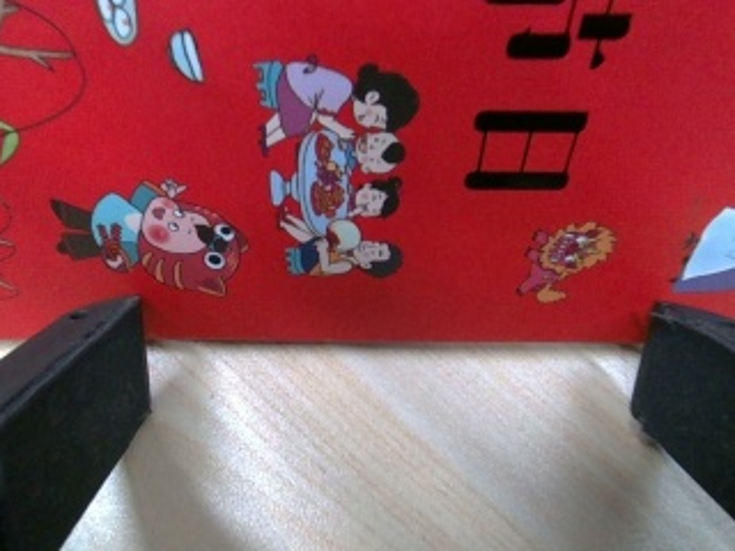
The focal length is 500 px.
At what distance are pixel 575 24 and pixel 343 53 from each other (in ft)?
0.10

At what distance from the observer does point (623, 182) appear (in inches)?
2.89

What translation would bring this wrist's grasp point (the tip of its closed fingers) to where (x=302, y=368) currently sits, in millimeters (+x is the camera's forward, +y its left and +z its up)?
(6, 18, -16)

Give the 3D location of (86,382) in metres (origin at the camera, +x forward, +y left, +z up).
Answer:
(0.070, 0.041, -0.015)

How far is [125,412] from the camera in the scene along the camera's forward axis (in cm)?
8.0

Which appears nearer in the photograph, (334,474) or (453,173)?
(453,173)

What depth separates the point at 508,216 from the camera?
3.02 inches

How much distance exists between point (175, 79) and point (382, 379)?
0.08 metres

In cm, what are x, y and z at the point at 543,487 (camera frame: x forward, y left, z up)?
(11.3, -3.9, -4.8)

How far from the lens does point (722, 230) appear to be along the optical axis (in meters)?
0.08

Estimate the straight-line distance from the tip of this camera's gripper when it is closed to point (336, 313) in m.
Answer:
0.03

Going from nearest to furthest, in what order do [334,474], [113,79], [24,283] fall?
[113,79]
[24,283]
[334,474]

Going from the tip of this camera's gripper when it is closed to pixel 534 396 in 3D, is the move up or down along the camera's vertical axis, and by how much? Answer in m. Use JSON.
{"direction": "down", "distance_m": 0.022}

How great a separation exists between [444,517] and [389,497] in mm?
13

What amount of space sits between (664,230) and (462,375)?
5.5 cm

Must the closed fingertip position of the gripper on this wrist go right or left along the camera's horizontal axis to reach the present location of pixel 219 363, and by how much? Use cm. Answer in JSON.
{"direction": "left", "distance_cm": 3.5}

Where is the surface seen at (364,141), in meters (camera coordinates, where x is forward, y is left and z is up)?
(0.069, 0.001, 0.018)

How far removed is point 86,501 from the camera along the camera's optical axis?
7.0cm

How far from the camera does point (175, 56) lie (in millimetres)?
61

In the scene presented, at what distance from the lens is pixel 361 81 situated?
64mm

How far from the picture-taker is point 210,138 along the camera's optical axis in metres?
0.07

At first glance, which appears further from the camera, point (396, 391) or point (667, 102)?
point (396, 391)

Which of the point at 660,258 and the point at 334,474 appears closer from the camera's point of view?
the point at 660,258

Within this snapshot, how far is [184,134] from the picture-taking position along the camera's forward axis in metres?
0.07

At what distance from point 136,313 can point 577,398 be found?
98mm

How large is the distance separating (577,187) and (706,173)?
0.058 feet

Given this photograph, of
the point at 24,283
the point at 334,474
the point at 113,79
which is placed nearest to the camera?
the point at 113,79
